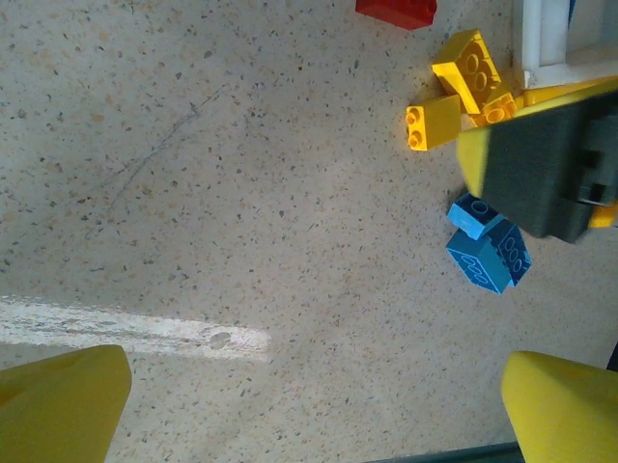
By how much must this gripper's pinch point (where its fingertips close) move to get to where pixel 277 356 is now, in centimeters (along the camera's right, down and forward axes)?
(-2.3, 5.3, 16.7)

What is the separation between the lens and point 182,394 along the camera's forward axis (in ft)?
0.751

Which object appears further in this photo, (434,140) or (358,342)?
(358,342)

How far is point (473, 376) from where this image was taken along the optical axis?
41.2 cm

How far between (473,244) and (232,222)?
0.672ft

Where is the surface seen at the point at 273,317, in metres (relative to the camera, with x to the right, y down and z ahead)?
(-0.023, 0.058, 0.251)

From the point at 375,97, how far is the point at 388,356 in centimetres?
21.2

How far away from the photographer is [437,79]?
0.903 feet

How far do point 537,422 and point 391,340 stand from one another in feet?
0.816

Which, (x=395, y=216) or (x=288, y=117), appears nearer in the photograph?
(x=288, y=117)

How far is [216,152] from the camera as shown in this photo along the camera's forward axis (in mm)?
204

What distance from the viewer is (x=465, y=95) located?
10.52 inches

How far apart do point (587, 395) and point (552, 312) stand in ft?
1.630

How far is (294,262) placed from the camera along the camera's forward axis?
0.248m

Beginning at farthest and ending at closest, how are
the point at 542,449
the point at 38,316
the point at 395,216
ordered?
the point at 395,216
the point at 38,316
the point at 542,449

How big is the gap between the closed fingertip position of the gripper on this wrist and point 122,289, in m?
0.142

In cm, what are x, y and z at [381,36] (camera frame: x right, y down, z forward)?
(4.7, -12.6, 24.0)

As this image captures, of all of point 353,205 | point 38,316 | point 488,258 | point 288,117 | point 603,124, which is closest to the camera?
point 603,124

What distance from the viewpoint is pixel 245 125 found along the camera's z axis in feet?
0.685

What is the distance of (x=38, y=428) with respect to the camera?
0.065 m

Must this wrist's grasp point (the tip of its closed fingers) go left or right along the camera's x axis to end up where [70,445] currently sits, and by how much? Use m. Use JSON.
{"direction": "left", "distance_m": 0.048}

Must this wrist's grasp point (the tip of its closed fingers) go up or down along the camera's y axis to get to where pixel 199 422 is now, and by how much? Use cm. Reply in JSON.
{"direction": "down", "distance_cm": 8.9}

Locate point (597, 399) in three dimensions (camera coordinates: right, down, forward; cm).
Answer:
(5.1, 3.0, 6.6)

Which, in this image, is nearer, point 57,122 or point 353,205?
point 57,122

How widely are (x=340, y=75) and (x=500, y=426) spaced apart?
48.7 cm

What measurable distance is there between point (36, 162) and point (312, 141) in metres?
0.143

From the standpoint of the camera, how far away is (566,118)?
14.7 centimetres
